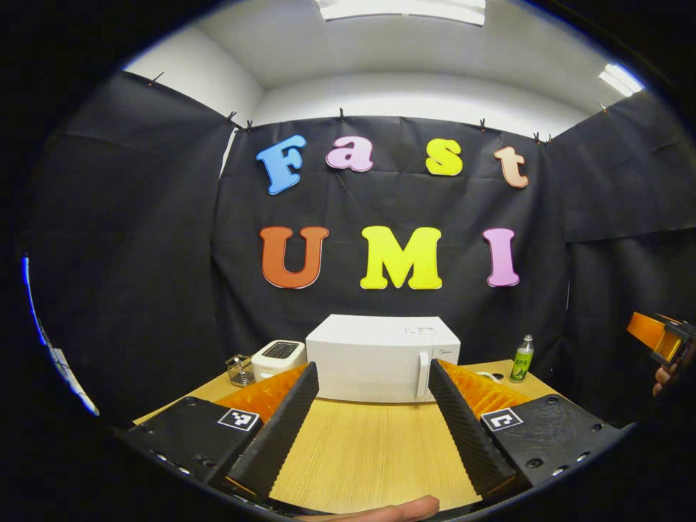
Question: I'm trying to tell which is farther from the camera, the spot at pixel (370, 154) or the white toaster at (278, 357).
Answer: the spot at pixel (370, 154)

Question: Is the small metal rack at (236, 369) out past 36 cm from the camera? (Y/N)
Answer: Y

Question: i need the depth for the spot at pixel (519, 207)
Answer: 89.0 cm

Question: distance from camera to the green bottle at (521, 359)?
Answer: 54.6 cm

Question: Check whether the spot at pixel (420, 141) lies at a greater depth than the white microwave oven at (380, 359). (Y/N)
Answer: Y

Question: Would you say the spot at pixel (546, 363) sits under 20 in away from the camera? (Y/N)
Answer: N

